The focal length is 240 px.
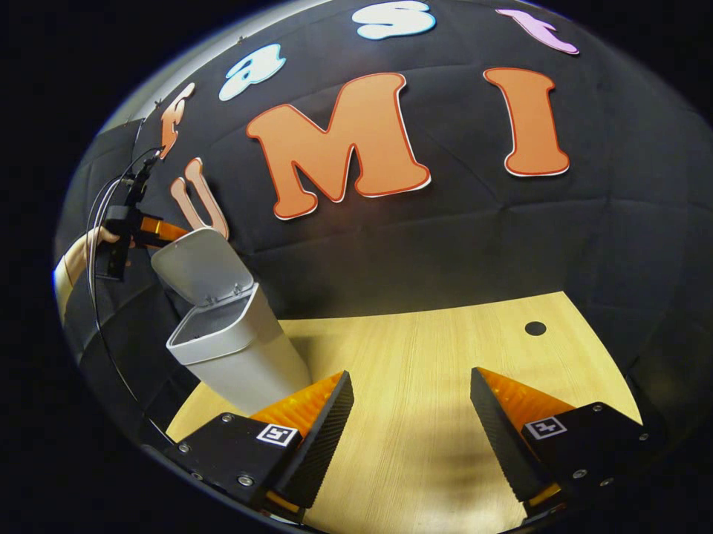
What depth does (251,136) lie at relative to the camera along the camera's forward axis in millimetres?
422

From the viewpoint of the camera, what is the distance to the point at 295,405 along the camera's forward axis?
0.337ft

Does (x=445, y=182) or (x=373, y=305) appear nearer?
(x=445, y=182)

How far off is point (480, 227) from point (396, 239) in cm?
17.7

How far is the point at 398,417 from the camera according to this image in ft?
1.107

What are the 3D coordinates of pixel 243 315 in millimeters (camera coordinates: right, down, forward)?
(-179, 82, 334)

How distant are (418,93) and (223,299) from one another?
1.971ft

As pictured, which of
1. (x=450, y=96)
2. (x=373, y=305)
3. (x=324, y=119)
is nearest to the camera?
(x=450, y=96)

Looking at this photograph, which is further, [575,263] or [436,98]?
[575,263]

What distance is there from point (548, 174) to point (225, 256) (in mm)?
663

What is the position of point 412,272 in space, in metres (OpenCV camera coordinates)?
(0.125, 0.014, 0.525)

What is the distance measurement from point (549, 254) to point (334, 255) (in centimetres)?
49.9

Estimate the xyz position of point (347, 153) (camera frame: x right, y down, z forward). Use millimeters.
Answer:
(-27, -239, 402)

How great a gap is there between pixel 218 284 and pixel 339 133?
1.376 feet

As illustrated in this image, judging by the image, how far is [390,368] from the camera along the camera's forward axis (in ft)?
1.497

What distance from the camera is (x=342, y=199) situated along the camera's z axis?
0.461 meters

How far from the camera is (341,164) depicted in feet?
1.371

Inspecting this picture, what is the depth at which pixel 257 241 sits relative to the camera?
589 mm

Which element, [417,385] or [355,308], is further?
[355,308]

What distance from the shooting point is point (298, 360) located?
18.94 inches

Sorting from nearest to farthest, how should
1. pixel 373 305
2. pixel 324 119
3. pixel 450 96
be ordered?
pixel 450 96 → pixel 324 119 → pixel 373 305

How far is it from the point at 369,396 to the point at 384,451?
0.458 feet

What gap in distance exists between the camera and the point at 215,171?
50.3 cm
